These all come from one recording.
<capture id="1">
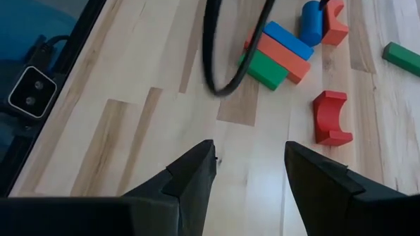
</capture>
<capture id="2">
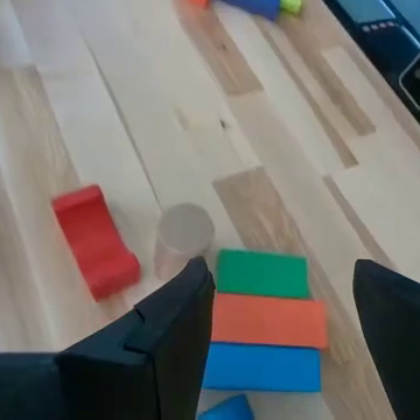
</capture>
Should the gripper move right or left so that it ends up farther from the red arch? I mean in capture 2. Right
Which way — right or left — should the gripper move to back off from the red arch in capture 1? Left
